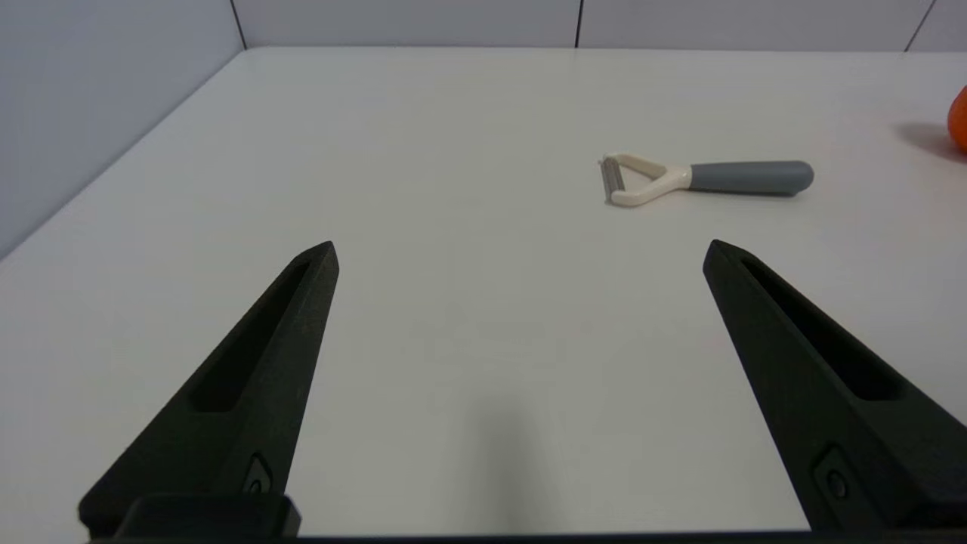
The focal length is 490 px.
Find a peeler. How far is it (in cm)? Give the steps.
Pixel: (773, 176)
Opposite edges: (603, 179), (806, 187)
Size in pixels = sqrt((806 - 603)^2 + (187 - 179)^2) = 203 px
True size: about 13.9 cm
Distance = focal length * true size / size in pixels = 490 * 13.9 / 203 = 33.6 cm
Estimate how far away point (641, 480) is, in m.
0.196
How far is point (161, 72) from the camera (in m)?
0.439
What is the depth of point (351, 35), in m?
0.576
